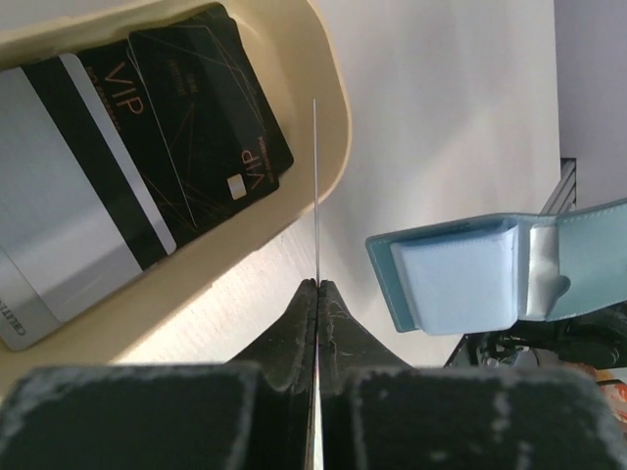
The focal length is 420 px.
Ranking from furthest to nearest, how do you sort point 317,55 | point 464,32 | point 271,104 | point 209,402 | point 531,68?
1. point 531,68
2. point 464,32
3. point 271,104
4. point 317,55
5. point 209,402

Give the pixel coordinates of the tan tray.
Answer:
(338, 117)

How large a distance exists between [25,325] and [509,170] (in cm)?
48.7

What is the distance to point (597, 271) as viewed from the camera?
240 mm

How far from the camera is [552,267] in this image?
0.236m

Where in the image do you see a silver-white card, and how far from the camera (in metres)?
(23,211), 0.150 metres

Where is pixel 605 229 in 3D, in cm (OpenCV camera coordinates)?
(15.4, -0.3, 21.6)

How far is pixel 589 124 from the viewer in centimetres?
63.1

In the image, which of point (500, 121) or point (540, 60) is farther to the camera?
point (540, 60)

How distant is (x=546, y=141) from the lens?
0.570 meters

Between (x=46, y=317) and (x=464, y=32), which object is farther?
(x=464, y=32)

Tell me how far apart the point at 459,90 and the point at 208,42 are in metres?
0.266

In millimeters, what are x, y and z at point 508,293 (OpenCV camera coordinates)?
(118, 35, 251)

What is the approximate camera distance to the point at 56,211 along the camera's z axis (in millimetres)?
157

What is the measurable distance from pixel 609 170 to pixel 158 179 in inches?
28.30

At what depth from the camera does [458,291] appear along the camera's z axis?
0.253m

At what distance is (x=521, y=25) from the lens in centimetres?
45.6

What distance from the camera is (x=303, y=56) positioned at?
0.665 feet

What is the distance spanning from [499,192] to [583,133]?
290 millimetres
